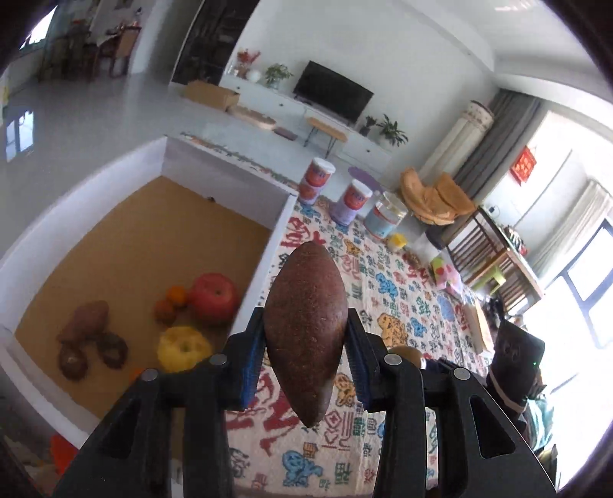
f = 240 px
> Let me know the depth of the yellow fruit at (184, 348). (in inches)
It's roughly 8.5 inches from the lens.
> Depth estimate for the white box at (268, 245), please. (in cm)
Its depth is about 31.7 centimeters.
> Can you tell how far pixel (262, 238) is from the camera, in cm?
Depth: 45.7 centimeters.
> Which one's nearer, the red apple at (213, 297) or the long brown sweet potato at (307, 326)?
The long brown sweet potato, I think.
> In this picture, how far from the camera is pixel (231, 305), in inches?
Maybe 11.1 inches.
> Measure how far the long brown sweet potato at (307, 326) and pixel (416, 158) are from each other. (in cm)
Close to 328.3 centimeters.
